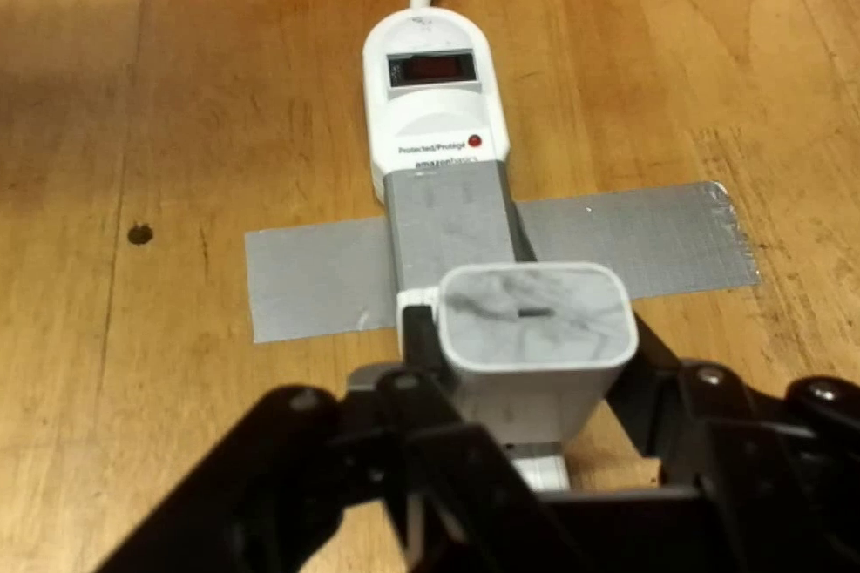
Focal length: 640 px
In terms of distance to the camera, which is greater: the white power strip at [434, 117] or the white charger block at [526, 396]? It's the white power strip.
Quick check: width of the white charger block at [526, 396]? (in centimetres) About 4.1 cm.
